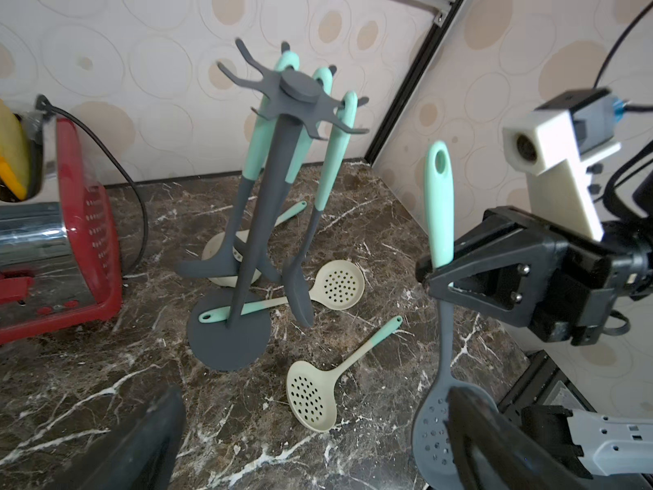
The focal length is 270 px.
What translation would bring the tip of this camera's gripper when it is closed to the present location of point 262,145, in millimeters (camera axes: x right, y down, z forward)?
(-47, -125, 122)

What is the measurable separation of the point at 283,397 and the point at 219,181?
0.475 metres

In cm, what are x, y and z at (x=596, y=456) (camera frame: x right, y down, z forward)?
(38.0, 27.9, 40.5)

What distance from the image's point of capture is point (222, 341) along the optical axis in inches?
17.68

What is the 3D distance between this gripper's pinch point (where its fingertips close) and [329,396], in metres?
0.408

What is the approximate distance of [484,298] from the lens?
0.699 ft

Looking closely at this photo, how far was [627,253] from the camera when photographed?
17.4 cm

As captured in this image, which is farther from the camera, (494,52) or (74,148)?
(494,52)

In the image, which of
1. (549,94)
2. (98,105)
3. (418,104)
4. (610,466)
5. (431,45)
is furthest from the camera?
(418,104)

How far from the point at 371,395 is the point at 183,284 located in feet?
1.268

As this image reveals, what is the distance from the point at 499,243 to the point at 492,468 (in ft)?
0.527

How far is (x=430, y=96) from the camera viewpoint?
80.2 cm

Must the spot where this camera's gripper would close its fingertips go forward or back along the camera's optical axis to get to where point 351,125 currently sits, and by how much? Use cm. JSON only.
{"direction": "forward", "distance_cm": 9.9}

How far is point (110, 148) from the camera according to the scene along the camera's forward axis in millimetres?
530

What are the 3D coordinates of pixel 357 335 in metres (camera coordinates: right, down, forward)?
(0.060, 0.169, 0.552)

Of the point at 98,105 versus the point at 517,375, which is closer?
the point at 98,105

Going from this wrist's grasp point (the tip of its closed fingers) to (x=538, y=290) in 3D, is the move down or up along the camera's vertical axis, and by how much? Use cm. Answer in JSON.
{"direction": "up", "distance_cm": 2.0}

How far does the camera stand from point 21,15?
13.67 inches

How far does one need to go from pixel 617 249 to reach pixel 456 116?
2.257 ft

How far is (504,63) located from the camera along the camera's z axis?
65.0cm

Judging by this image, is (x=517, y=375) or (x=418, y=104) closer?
(x=517, y=375)

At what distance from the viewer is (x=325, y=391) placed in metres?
0.462

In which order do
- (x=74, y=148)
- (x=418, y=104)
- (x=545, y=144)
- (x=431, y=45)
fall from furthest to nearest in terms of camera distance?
(x=418, y=104)
(x=431, y=45)
(x=74, y=148)
(x=545, y=144)

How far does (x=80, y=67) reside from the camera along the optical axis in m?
0.419

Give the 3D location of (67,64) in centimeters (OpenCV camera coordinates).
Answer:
(-40.6, -26.4, 40.7)

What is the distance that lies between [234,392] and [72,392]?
211 mm

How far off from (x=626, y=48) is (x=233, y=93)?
0.735 metres
